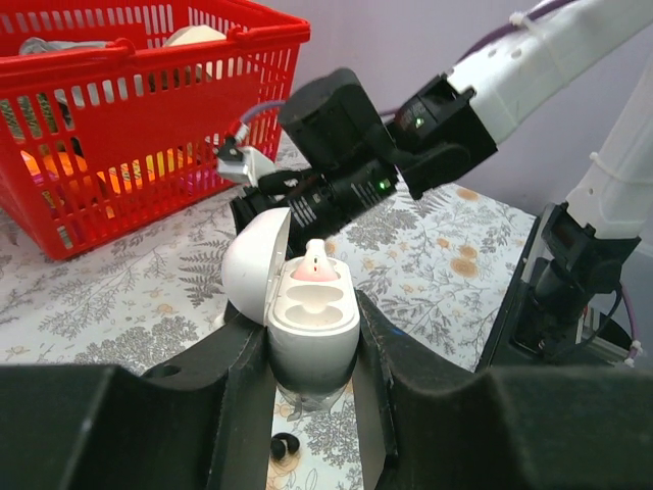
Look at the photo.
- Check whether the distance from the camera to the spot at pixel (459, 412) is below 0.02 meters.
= no
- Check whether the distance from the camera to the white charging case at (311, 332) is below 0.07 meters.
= no
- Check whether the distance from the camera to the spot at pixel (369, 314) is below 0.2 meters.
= yes
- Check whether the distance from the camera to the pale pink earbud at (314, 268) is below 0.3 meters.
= yes
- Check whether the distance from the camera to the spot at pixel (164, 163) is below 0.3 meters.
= no
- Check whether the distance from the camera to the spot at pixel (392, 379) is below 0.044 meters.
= no
